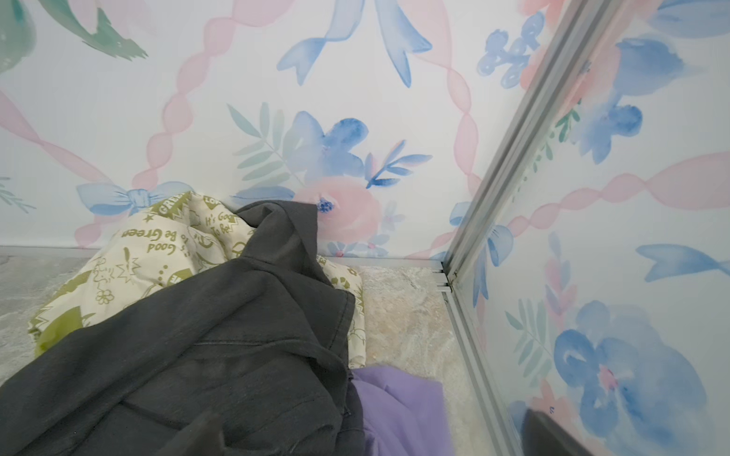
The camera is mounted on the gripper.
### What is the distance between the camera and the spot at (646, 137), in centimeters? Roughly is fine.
Roughly 30 centimeters from the viewpoint.

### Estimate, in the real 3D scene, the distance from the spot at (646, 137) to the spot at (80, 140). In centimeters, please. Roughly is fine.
approx 61 centimeters

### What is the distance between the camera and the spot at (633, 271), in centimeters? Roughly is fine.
The depth is 30 centimeters.

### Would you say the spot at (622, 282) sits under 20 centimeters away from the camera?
no

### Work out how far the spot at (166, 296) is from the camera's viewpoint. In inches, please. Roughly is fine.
About 12 inches from the camera.

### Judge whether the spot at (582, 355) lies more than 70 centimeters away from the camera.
no

